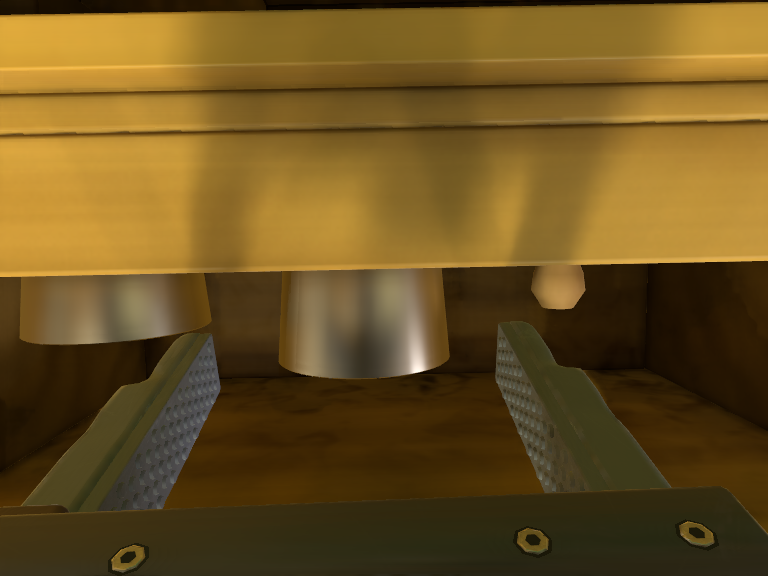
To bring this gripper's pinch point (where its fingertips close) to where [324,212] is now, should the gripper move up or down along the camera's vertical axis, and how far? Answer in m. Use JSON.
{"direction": "up", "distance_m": 0.044}

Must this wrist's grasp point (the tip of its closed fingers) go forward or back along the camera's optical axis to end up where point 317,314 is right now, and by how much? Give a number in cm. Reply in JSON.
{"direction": "forward", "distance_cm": 3.5}

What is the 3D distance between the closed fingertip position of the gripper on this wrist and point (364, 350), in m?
0.032

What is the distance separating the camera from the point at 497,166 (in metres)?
0.160

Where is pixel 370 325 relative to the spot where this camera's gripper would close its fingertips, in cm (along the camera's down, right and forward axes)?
(-0.7, 0.3, 3.1)

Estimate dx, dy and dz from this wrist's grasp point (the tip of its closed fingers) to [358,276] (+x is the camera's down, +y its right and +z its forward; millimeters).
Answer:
(-25, -1, 31)

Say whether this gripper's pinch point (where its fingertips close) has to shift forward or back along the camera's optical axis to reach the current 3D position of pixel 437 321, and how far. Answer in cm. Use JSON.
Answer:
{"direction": "forward", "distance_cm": 4.8}

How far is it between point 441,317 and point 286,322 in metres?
0.062

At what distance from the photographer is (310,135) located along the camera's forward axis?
15.8cm

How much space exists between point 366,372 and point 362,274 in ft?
0.119

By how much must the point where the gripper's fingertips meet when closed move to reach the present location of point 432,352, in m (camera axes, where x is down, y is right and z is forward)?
(0.004, 0.027, 0.044)

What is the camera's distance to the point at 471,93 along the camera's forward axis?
0.157 metres

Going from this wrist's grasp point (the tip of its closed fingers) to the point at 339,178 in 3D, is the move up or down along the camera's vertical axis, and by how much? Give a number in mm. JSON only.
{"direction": "up", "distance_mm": 54}

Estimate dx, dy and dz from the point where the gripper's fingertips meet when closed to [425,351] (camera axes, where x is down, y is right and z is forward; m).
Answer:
(0.004, 0.024, 0.041)

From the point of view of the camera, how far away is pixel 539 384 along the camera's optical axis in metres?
0.125

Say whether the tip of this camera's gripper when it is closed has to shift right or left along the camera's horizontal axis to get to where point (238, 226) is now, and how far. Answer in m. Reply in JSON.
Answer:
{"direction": "left", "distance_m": 0.036}

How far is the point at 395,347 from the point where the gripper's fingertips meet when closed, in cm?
3.6

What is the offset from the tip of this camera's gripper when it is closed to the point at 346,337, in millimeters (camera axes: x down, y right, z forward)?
(-3, -6, 32)

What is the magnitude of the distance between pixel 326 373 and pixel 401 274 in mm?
46

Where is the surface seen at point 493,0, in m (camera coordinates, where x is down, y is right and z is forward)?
(-0.228, 0.087, 0.418)
